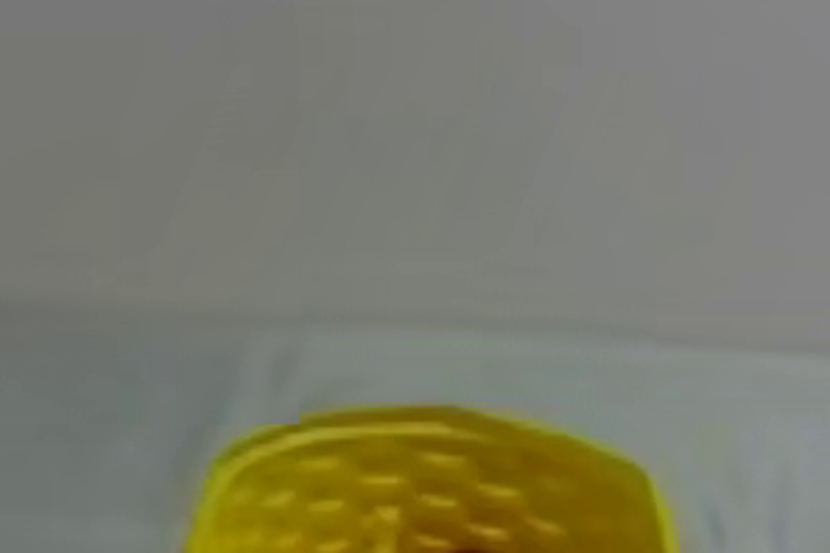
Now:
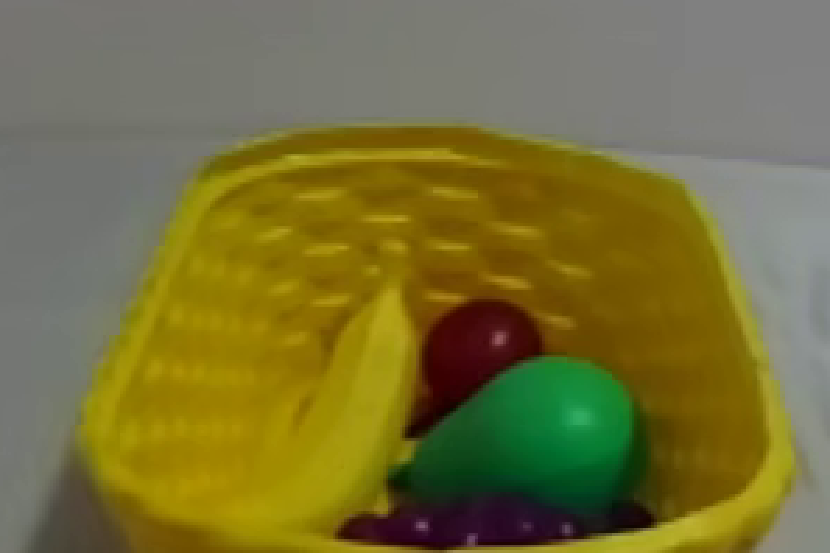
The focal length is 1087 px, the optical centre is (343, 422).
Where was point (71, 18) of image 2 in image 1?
[85, 203]
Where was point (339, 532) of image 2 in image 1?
out of view
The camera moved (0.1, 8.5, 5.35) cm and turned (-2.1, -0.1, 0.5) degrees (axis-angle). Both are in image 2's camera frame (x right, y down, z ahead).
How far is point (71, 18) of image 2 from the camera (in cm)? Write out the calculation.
Same point in image 1: (85, 203)
Lens distortion: too large to triangulate
Depth by eye ~ 62.5 cm
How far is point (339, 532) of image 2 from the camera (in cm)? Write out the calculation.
Same point in image 1: out of view, so can't triangulate
Depth by eye ~ 34.0 cm
